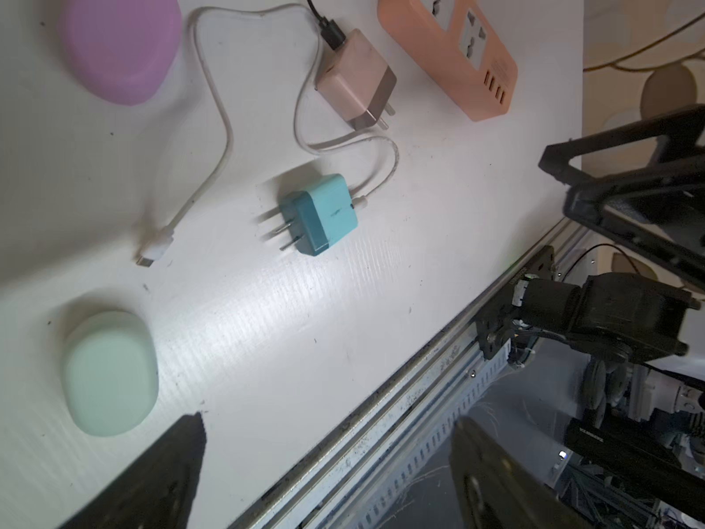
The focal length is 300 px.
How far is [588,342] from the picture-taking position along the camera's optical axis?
362 millimetres

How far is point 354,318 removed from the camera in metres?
0.27

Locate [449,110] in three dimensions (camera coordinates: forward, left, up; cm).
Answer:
(29.7, -9.2, 14.1)

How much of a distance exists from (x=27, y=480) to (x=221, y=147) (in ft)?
0.66

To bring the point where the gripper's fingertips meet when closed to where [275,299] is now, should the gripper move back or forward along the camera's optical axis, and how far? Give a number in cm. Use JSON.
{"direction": "forward", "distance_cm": 12.0}

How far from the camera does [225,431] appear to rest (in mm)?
206

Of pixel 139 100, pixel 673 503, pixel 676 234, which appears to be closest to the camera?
pixel 139 100

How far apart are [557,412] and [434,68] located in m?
0.67

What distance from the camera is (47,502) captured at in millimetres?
148

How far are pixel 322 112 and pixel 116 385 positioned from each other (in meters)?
0.21

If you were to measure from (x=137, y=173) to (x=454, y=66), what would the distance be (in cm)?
24.8

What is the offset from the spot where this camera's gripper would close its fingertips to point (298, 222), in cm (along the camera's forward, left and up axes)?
(10.3, 2.9, 7.7)

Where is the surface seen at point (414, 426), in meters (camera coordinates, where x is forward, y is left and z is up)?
(0.338, -0.068, -0.169)

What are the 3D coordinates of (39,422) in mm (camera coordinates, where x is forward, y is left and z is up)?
(141, 166, -78)

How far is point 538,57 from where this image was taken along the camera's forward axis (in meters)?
0.38

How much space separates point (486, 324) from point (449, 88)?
0.26 meters

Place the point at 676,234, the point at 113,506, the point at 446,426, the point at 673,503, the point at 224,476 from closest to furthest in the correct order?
1. the point at 113,506
2. the point at 676,234
3. the point at 224,476
4. the point at 446,426
5. the point at 673,503

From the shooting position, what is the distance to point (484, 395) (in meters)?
0.43

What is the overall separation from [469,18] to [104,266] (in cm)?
31.2

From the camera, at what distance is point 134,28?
123 mm

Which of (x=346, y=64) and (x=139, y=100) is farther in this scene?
(x=346, y=64)

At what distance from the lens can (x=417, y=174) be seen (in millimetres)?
285

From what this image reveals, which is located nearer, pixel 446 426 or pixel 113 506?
pixel 113 506

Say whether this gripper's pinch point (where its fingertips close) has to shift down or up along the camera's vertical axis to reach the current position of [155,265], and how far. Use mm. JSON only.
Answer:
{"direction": "up", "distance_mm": 50}

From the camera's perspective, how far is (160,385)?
175mm

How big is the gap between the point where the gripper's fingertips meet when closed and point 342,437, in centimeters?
20.8

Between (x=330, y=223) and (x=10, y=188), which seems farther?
(x=330, y=223)
